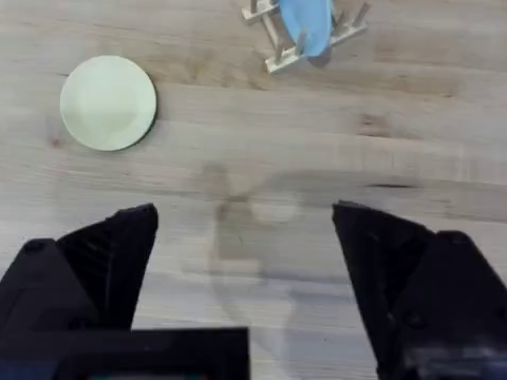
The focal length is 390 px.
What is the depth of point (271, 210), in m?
0.46
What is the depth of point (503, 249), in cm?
45.9
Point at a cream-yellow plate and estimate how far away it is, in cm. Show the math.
Pixel: (107, 100)
Opposite edges: (60, 103), (155, 103)
Apparent span = 155 - 60 = 95 px
Actual span ~ 11.5 cm
Distance from the camera = focal length * actual span / apparent span = 390 * 11.5 / 95 = 47.2 cm
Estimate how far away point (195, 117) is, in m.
0.47
